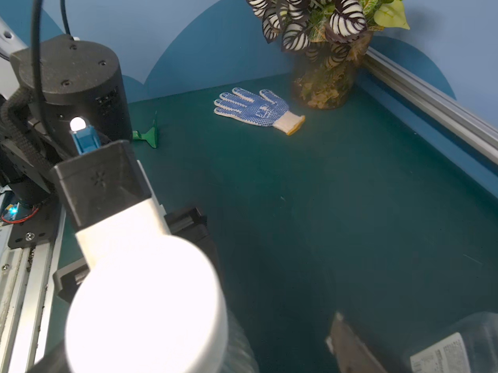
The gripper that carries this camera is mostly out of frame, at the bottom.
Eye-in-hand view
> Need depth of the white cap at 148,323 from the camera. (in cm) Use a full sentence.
The white cap at 148,323 sits 5.8 cm from the camera.
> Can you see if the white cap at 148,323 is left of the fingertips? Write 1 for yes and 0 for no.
1
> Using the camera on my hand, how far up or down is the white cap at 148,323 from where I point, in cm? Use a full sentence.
In the eye-in-hand camera, the up/down gap between the gripper's aim and the white cap at 148,323 is 3.8 cm up.
